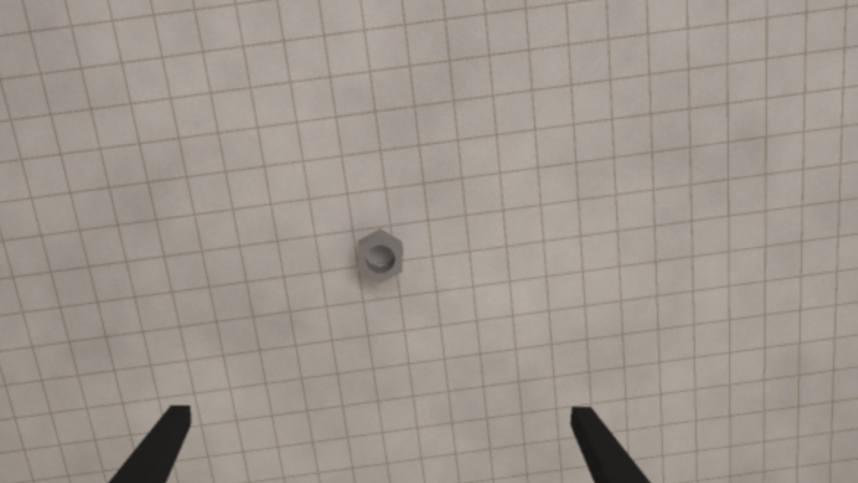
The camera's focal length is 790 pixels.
If the gripper were to line up with the spot at (x=591, y=187), would it shift left or right?
[a] left
[b] right
b
What is the vertical displacement of the spot at (x=367, y=420) from the gripper axis in the gripper frame?
[a] up 68mm
[b] down 68mm
b
Up or down, and how much, to bring the fingers in line with the spot at (x=21, y=34) in the wrist camera picture?
[a] down 79mm
[b] up 79mm
b
